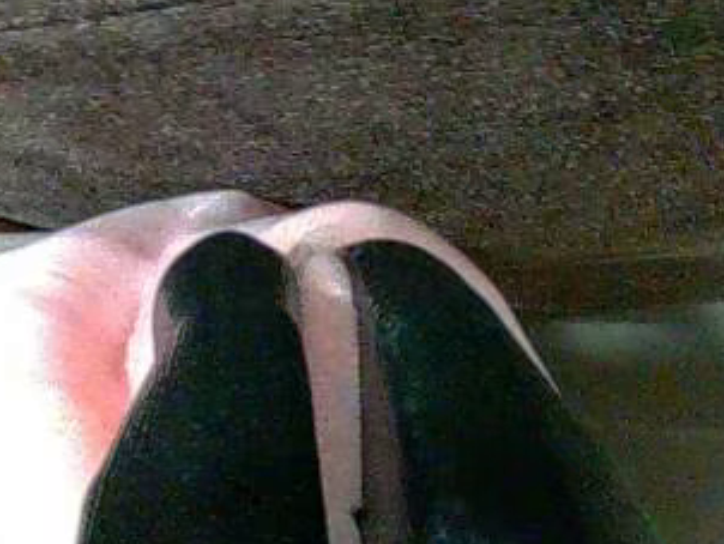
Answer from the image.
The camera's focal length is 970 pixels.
camera depth of the point at (x=643, y=111) - 0.111 m.
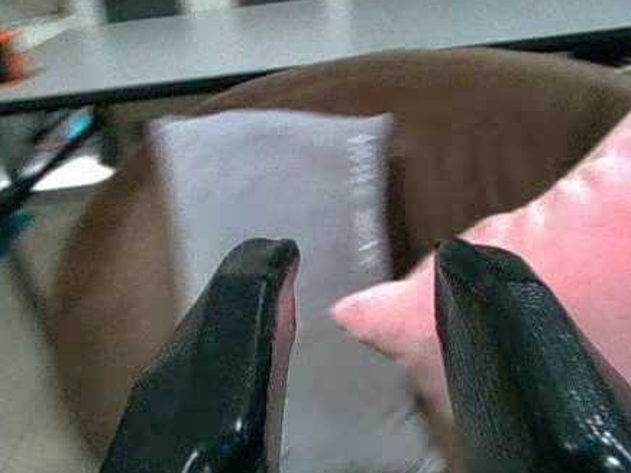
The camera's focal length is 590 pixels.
camera depth of the point at (x=313, y=67) - 0.816 m.
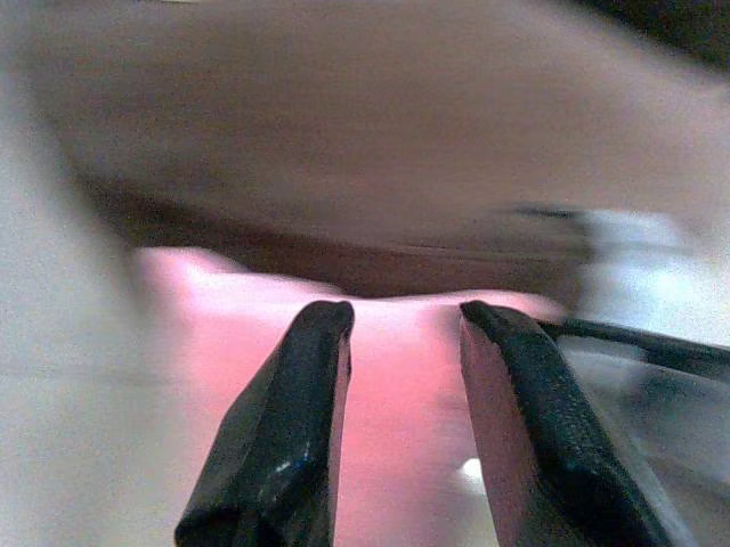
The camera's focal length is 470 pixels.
camera depth of the point at (x=524, y=361) - 0.070 m.
